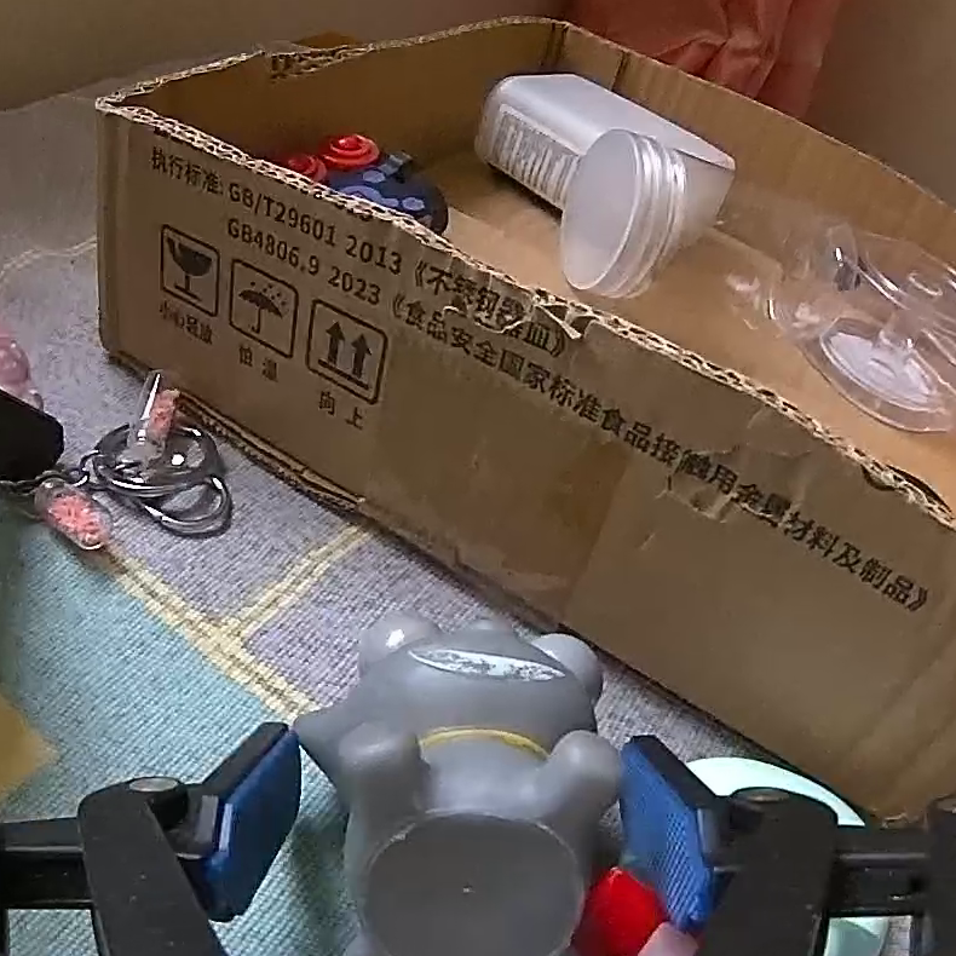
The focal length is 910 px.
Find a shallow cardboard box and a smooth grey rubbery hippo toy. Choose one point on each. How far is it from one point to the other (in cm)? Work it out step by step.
Shallow cardboard box: at (871, 597), depth: about 15.3 cm
Smooth grey rubbery hippo toy: at (468, 766), depth: about 11.5 cm
Gap across the image: about 7.7 cm
Depth gap = 15.3 - 11.5 = 3.8 cm
Total distance = sqrt(gap across the image^2 + depth gap^2) = sqrt(7.7^2 + 3.8^2) = 8.6 cm
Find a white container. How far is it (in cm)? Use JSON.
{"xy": [629, 182], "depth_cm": 24.7}
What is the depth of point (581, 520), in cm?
18.1
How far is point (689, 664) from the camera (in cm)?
18.7
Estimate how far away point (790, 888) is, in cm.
7.3
